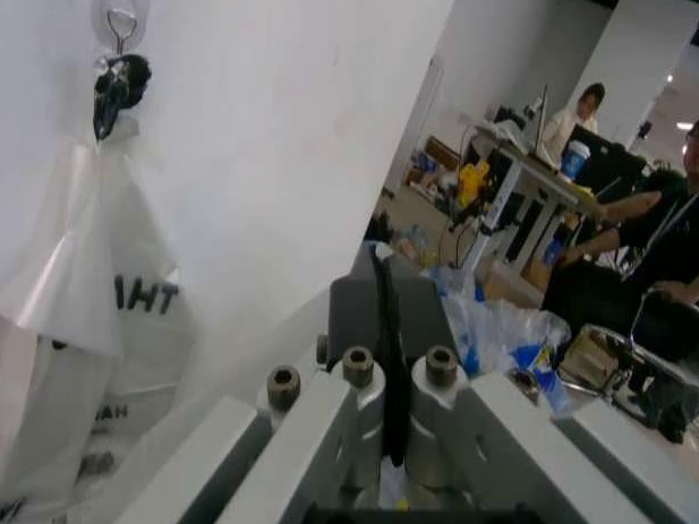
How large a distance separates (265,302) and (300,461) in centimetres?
54.8

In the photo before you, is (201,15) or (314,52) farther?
(314,52)

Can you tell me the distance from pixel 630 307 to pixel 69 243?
1941 millimetres

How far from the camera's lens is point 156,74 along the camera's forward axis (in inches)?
12.66

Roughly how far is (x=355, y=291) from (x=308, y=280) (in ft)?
1.836

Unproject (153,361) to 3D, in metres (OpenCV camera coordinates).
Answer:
(-0.242, 0.092, 0.445)

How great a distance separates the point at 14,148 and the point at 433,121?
4231mm

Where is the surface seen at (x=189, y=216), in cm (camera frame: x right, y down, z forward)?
(-18.2, -3.9, 41.5)

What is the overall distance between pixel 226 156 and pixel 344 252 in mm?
356

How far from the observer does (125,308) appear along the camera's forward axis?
0.389m

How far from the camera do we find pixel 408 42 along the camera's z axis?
1.978ft

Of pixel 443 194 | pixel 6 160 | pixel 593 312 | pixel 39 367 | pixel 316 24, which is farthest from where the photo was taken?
pixel 443 194

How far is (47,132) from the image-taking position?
266 millimetres

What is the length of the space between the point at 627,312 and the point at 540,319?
0.758 metres

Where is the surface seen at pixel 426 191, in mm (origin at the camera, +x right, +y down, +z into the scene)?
(897, -608, 4240)

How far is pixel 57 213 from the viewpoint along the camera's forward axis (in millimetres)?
294

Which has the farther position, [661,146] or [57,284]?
[661,146]

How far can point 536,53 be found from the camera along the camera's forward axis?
5.079m

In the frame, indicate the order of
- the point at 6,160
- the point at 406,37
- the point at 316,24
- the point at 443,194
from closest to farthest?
1. the point at 6,160
2. the point at 316,24
3. the point at 406,37
4. the point at 443,194

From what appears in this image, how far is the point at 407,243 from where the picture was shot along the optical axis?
233.1cm

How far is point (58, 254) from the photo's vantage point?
29.8 cm

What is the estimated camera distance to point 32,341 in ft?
0.976
